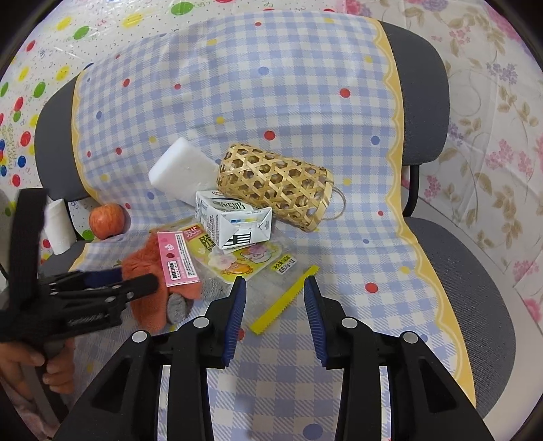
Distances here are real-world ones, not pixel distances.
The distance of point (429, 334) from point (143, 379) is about 230 mm.
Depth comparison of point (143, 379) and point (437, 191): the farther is point (437, 191).
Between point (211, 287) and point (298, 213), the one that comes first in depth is point (211, 287).
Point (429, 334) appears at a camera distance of 148 mm.
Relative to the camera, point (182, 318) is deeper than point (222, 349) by 107 mm.
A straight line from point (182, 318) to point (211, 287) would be 43 mm long.
